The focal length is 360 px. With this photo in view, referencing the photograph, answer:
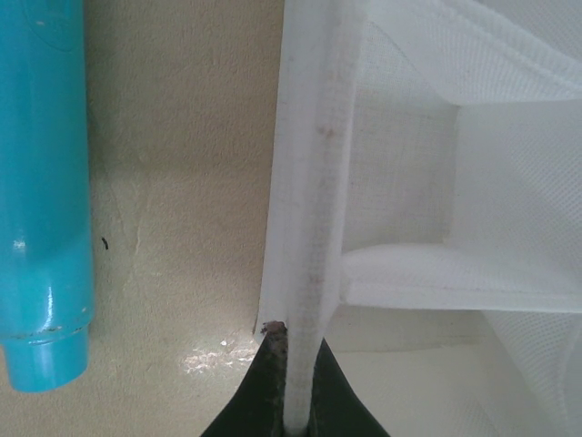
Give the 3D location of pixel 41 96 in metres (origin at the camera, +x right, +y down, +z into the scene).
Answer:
(-0.070, -0.034, 0.100)

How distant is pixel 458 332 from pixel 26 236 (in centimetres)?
19.3

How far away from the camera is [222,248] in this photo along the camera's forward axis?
0.491 feet

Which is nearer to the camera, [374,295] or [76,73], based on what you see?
[76,73]

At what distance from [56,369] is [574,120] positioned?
8.95 inches

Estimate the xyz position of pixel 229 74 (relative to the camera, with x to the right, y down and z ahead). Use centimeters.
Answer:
(-2.2, -5.5, 13.6)

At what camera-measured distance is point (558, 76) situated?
0.148 m

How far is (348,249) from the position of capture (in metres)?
0.160

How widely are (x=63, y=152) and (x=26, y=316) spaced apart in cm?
5.3

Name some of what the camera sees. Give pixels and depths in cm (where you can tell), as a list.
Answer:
- white mesh organizer (305,183)
- light-blue cylinder (41,200): 10.6 cm

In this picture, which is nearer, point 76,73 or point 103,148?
point 76,73

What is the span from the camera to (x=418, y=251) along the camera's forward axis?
164 mm

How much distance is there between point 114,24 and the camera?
0.126m

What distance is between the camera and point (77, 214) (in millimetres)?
117

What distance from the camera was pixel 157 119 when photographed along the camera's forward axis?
135 mm

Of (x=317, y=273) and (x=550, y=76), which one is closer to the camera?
(x=317, y=273)

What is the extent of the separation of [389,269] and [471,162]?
0.064 metres

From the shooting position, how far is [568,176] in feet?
0.501
